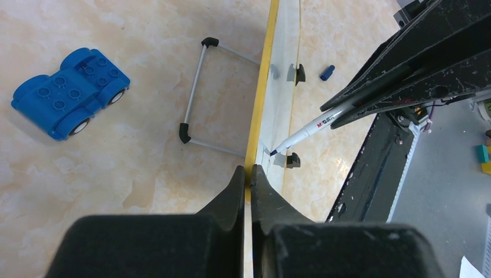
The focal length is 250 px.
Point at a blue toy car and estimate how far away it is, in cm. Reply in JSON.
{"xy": [60, 99], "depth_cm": 22.4}
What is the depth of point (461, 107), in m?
0.730
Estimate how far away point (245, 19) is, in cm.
40.1
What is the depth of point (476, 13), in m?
0.119
